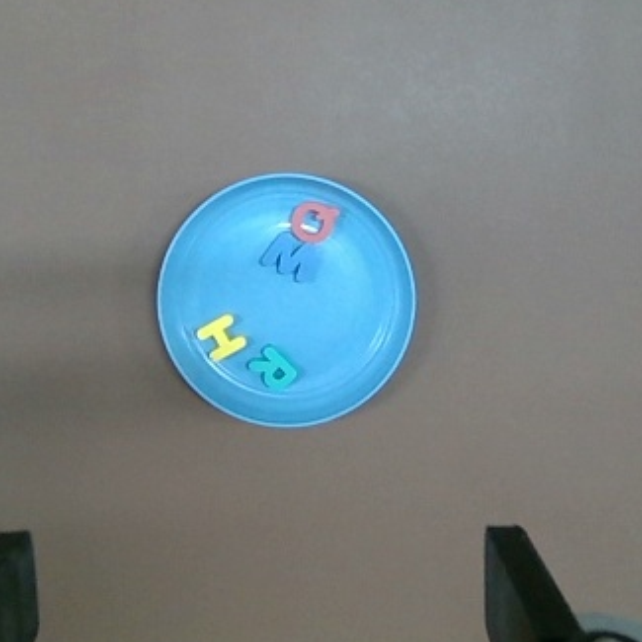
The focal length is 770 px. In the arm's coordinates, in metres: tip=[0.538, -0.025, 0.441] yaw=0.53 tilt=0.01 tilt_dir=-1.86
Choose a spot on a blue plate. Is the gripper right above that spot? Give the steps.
Blue plate: at (289, 297)
Where the gripper would land: (298, 266)
Error right in the image: about -0.007 m
Error up in the image: about -0.025 m
Image right, in the arm's axes = (cos(yaw), sin(yaw)) = (cos(0.53), sin(0.53)) = (0.863, 0.506)
Image up, in the arm's axes = (-sin(yaw), cos(yaw)) = (-0.506, 0.863)
Move = error right * image right + error up * image up = -0.007 * (0.863, 0.506) + (-0.025) * (-0.506, 0.863) = (0.007, -0.025) m
Goal = tip + move = (0.538, -0.025) + (0.007, -0.025) = (0.545, -0.050) m
Length of the move = sqrt(0.007^2 + (-0.025)^2) = 0.026 m
Lined up (within 0.02 m)? 0.026 >= 0.02, so no
